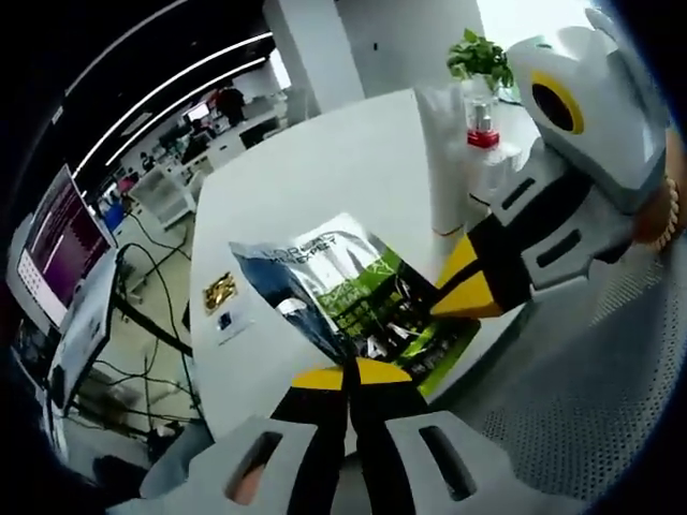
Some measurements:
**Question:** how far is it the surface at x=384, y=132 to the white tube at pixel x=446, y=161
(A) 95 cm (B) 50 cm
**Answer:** (B) 50 cm

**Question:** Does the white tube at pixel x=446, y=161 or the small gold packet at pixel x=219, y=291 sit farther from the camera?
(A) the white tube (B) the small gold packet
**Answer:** (B) the small gold packet

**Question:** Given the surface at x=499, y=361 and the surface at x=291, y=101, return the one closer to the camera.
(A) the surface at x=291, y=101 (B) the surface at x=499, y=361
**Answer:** (B) the surface at x=499, y=361

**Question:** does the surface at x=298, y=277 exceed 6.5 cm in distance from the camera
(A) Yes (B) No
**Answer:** (A) Yes

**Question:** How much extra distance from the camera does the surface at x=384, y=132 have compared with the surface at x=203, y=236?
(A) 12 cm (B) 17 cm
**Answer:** (A) 12 cm

